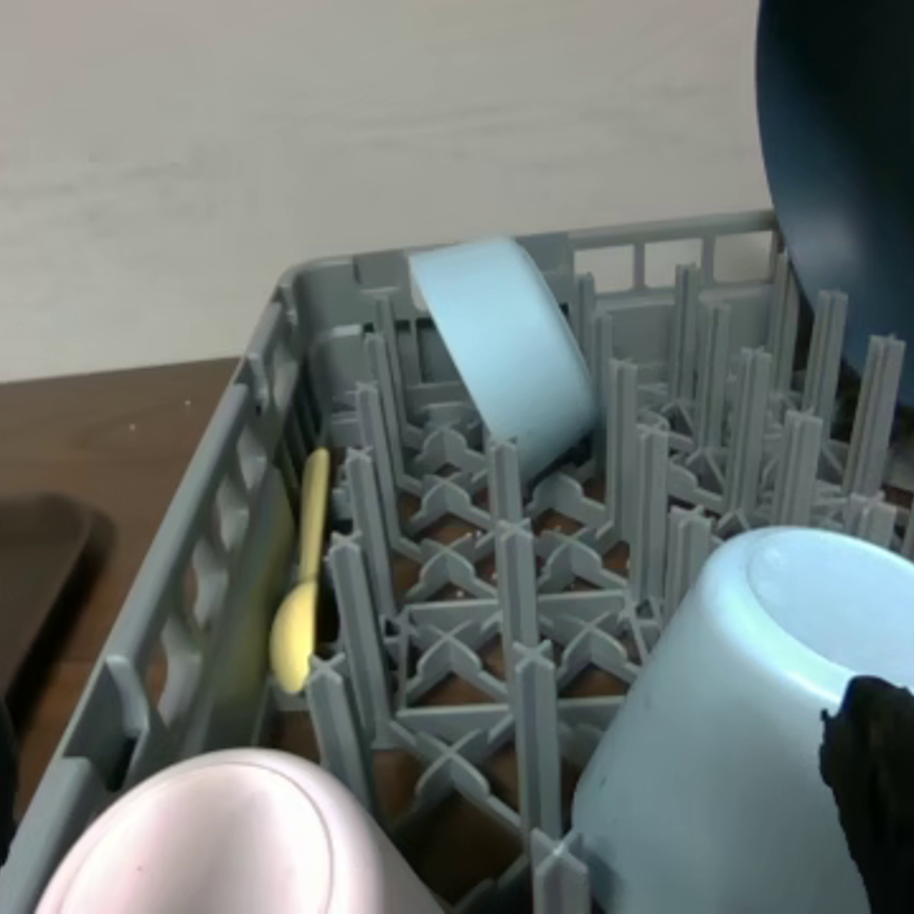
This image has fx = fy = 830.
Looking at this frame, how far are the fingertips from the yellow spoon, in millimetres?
223mm
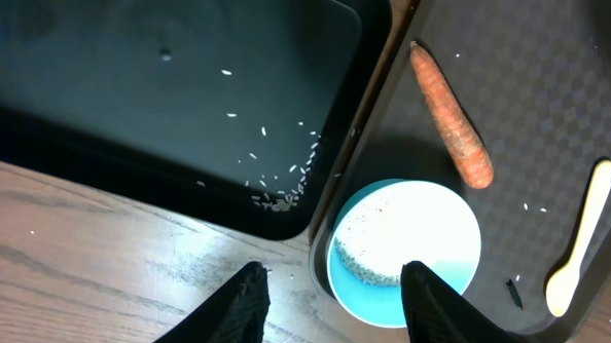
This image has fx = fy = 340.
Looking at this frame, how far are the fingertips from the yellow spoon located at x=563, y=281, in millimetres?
340mm
